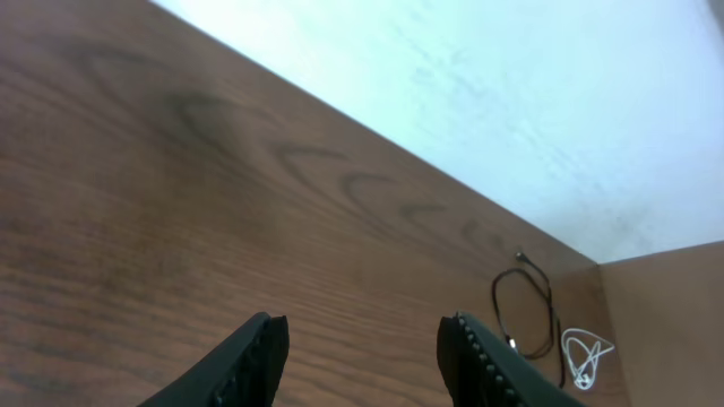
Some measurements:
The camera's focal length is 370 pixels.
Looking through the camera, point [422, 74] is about 43.3cm away.
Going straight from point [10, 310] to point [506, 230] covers 66.9cm.
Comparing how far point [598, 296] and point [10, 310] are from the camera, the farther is point [598, 296].
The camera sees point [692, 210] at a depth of 68.0cm.
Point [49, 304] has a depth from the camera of 24.6cm.
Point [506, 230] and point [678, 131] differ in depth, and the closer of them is point [678, 131].
